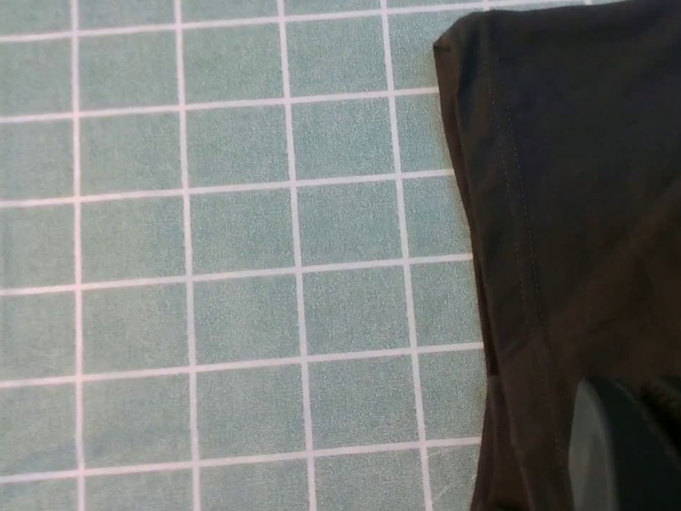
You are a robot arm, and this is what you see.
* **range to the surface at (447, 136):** 29.4 centimetres.
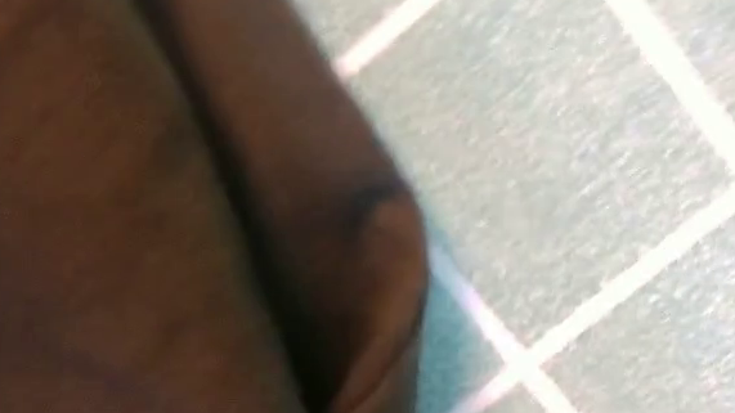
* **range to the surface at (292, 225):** 15.6 centimetres.
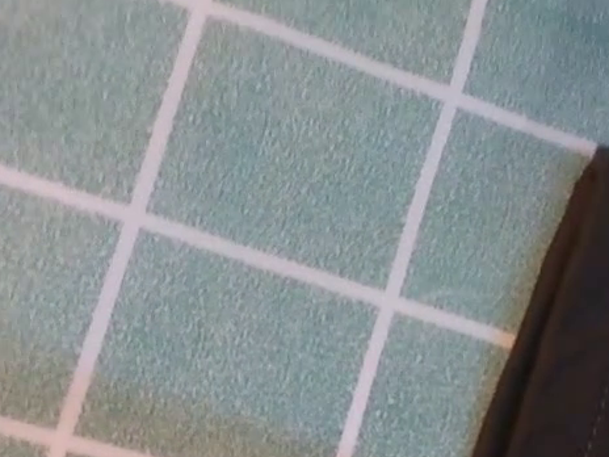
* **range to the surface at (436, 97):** 21.8 centimetres.
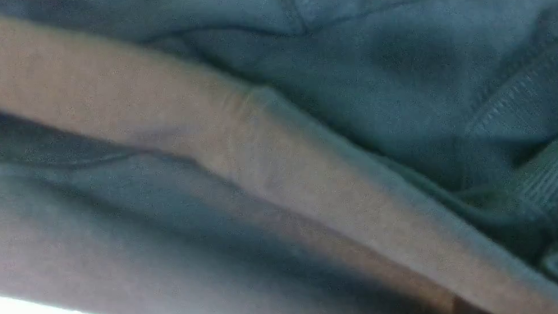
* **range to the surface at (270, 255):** 13.2 centimetres.
